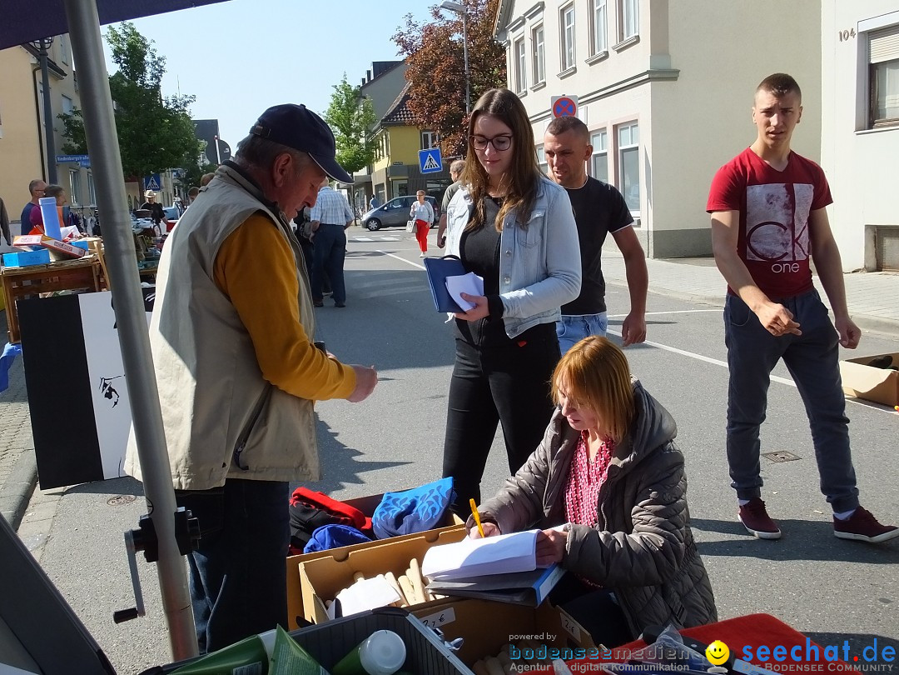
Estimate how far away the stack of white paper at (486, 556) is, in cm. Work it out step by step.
Endpoints: (421, 564), (536, 550)
True size ≈ 32.7 cm
Size in the image = √((536 − 421)² + (564 − 550)²) = 116 px
Focal length ≈ 860 px
Depth = focal length × true size ÷ size in the image = 860 × 32.7 ÷ 116 = 242.4 cm
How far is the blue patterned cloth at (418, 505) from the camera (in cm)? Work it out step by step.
Endpoints: (371, 519), (455, 498)
True size ≈ 34.4 cm
Size in the image = √((455 − 371)² + (519 − 498)²) = 87 px
Depth = focal length × true size ÷ size in the image = 860 × 34.4 ÷ 87 = 340.0 cm
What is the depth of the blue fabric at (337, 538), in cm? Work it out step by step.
Endpoints: (303, 552), (372, 538)
True size ≈ 26.9 cm
Size in the image = √((372 − 303)² + (552 − 538)²) = 70 px
Depth = focal length × true size ÷ size in the image = 860 × 26.9 ÷ 70 = 330.5 cm
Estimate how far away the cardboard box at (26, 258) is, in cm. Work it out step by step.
Endpoints: (2, 260), (49, 256)
True size ≈ 34.5 cm
Size in the image = √((49 − 2)² + (260 − 256)²) = 47 px
Depth = focal length × true size ÷ size in the image = 860 × 34.5 ÷ 47 = 631.3 cm
